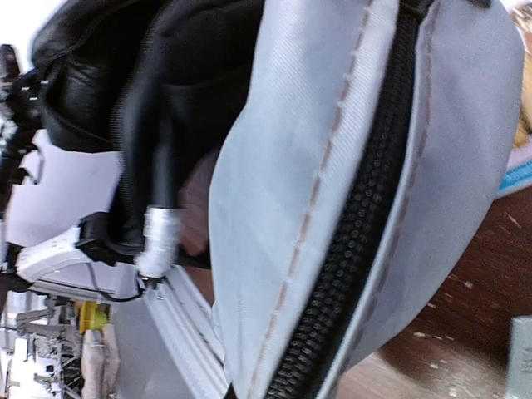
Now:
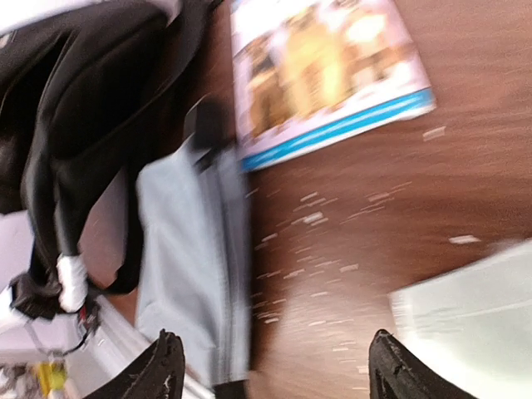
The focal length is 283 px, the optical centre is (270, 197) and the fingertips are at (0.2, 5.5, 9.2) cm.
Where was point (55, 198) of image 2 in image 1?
[159, 133]
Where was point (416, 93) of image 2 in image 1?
out of view
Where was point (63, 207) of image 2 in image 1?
[169, 146]
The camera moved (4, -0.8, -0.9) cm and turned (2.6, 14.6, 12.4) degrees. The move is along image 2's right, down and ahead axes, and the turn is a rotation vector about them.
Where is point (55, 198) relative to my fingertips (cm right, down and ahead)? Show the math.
Same point in image 1: (159, 133)
Lens distortion: too large to triangulate
Estimated depth: about 20.3 cm
Right of the camera: about -19.3 cm
Down from the camera: about 0.0 cm
Offset = (right, down, depth) - fingertips = (-19.3, 0.0, 20.3) - (0.2, 5.5, 9.2) = (-19.5, -5.5, 11.1) cm
Would closing now pinch that exact spot? no
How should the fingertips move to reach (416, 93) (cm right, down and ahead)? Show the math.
Same point in image 1: out of view, so can't triangulate
Estimated depth: about 15.9 cm
Right of the camera: about 9.6 cm
Down from the camera: about -6.9 cm
Offset = (right, down, depth) - fingertips = (9.6, -6.9, 15.9) - (0.2, 5.5, 9.2) = (9.4, -12.4, 6.7) cm
Would closing now pinch that exact spot? no
